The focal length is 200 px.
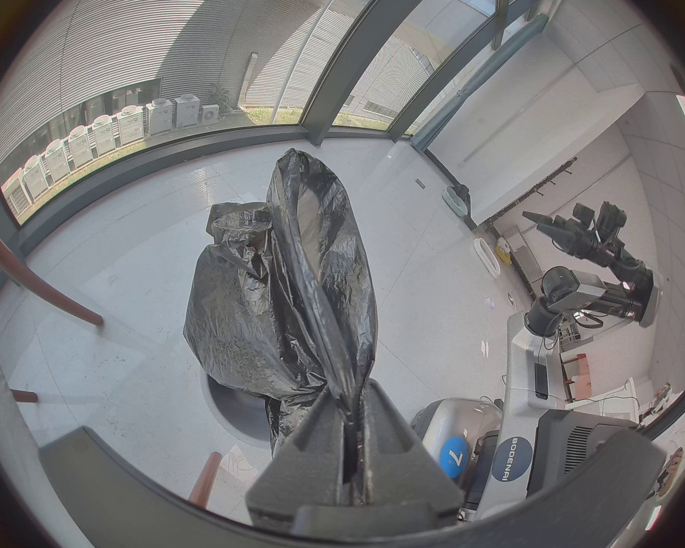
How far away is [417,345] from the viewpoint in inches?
29.48

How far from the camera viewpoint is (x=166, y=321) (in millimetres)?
367

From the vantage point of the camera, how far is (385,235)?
37.50 inches

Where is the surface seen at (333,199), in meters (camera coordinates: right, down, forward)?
(-0.005, -0.040, 0.103)

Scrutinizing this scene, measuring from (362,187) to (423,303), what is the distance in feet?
2.28

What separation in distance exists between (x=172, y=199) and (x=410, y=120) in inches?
77.58

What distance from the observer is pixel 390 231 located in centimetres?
98.9

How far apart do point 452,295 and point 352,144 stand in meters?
1.23

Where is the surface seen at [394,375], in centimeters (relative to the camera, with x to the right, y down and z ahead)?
(18.0, 35.4, 62.7)

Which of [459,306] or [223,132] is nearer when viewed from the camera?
[223,132]

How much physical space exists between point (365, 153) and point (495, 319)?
67.64 inches

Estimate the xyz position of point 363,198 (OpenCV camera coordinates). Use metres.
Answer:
(0.108, -0.397, 0.991)

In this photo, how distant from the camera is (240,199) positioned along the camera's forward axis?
64.1cm

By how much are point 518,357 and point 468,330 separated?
82.2cm

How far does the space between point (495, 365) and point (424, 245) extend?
1.02 m

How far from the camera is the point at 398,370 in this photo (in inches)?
25.45

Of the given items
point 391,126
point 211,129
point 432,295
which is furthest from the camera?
point 391,126

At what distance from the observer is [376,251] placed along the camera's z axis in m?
0.86

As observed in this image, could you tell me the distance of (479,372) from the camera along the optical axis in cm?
93.4

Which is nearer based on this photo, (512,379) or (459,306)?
(512,379)

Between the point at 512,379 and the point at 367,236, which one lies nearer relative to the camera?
the point at 512,379

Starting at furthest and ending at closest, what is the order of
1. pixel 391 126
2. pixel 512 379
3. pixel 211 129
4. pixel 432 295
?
pixel 391 126, pixel 432 295, pixel 211 129, pixel 512 379

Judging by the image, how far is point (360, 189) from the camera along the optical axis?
102.3 centimetres
